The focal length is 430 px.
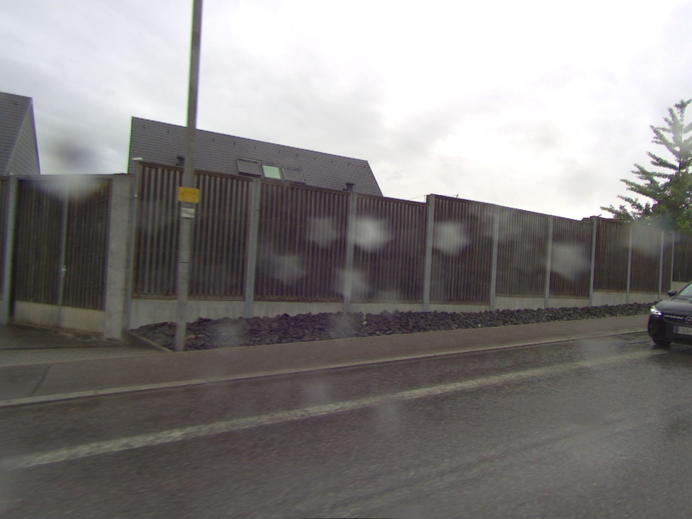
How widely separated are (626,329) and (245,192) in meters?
9.33

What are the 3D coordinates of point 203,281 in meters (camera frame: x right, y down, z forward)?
(-2.88, 0.42, 8.61)

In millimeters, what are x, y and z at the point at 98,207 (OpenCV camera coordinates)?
(-4683, -945, 8158)

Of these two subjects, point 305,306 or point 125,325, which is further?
point 305,306

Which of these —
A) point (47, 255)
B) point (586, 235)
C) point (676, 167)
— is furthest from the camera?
point (676, 167)

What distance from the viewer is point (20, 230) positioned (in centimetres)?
888

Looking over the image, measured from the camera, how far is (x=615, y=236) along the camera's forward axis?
15.4m

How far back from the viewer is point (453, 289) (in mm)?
11471

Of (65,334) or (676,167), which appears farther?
(676,167)

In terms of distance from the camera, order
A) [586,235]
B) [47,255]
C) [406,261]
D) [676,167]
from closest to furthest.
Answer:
[47,255] < [406,261] < [586,235] < [676,167]

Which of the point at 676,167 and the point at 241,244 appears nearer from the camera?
the point at 241,244

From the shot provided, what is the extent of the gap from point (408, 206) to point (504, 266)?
370 cm

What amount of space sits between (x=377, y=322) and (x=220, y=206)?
157 inches

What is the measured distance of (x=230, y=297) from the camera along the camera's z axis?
882cm

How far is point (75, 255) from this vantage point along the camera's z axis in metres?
8.30

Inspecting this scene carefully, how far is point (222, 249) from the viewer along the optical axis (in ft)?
28.7

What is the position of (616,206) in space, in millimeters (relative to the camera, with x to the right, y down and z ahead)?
(15208, -2827, 23701)

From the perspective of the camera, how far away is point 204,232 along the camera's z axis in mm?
8525

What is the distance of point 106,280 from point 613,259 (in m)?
16.1

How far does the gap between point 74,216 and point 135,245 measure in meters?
1.62

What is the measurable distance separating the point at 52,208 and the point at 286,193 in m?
4.67

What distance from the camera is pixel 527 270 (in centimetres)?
1288

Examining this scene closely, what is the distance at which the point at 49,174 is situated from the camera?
8.55m
